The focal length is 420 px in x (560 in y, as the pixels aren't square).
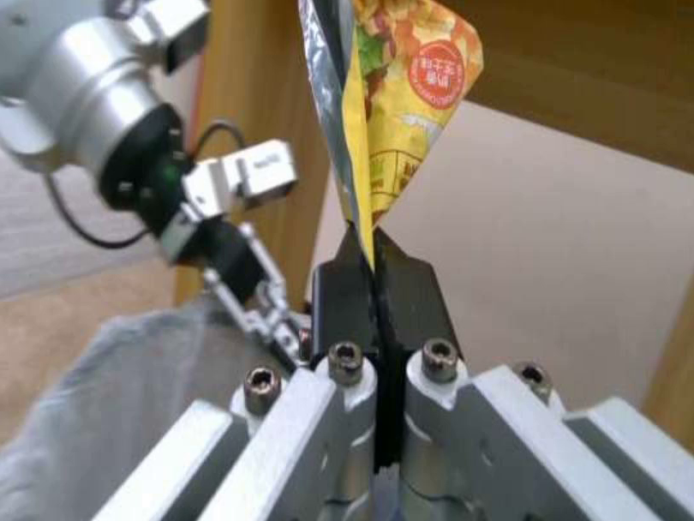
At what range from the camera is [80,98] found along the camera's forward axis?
240 millimetres

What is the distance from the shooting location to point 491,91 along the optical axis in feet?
2.101

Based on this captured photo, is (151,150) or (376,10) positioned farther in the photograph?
(151,150)

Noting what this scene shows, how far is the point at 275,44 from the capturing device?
1.861 feet

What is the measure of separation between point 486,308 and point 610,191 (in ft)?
1.036

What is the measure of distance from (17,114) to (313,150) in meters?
0.523

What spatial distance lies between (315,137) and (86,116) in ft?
1.681

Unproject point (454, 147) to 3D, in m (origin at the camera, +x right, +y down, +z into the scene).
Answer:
(0.250, -0.197, 0.979)

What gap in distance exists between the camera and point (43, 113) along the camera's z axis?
242 mm

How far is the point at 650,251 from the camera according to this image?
2.854ft

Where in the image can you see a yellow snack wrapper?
(397, 92)

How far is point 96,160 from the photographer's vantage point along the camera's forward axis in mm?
248

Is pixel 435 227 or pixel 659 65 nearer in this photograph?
pixel 659 65

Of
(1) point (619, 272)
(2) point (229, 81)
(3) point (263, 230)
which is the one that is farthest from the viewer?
(1) point (619, 272)

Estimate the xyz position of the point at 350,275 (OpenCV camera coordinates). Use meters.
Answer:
(0.001, 0.003, 0.120)

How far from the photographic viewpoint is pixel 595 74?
1.908 ft

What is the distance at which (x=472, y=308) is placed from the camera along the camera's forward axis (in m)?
1.020

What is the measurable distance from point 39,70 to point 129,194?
0.236 feet
